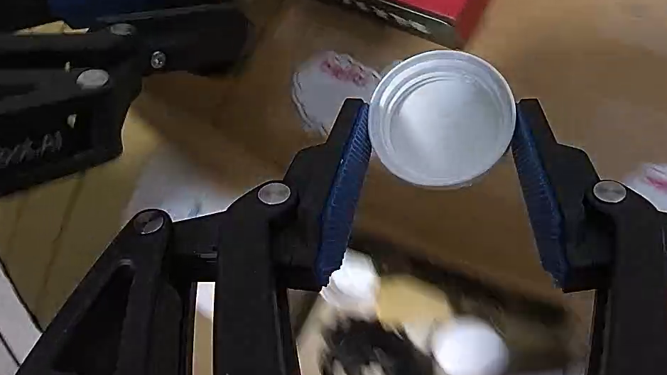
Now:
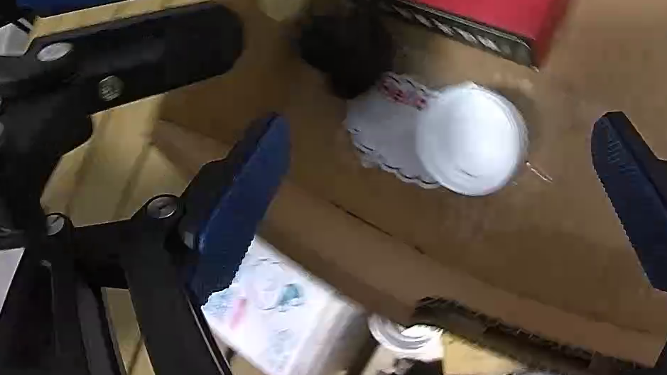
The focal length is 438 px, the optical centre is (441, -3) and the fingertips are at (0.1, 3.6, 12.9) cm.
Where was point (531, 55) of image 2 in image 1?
[455, 37]
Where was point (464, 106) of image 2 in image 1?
[395, 82]
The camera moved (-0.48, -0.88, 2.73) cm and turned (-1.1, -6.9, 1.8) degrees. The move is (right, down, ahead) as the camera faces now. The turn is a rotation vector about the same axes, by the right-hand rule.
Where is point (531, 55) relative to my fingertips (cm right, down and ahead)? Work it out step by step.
Match in image 1: (455, 37)
Lens distortion: small
With the camera's turn undone = (455, 37) rotated by (1.1, 6.9, -1.8) degrees = (509, 28)
Parallax in y = 28 - 55 = -27 px
Pixels from centre = 28 - (-3) = 31 px
Depth = (focal length * move down - pixels from centre * move ahead) / parallax = (438 * (-0.88) - 31 * 2.73) / (-27) = (-385.44 - 84.63) / (-27) = -470.07 / (-27) = 17.4 cm
Right of the camera = (x - centre x) * depth / focal length = (531 - 441) * 17.4 / 438 = 3.6 cm
Down from the camera = (y - centre y) * depth / focal length = (55 - (-3)) * 17.4 / 438 = 2.3 cm
From the fingertips = (right, down, depth) - fingertips = (3.6, 2.3, 17.4) - (0.1, 3.6, 12.9) = (3.5, -1.3, 4.5) cm
Would closing now pinch that exact spot? no
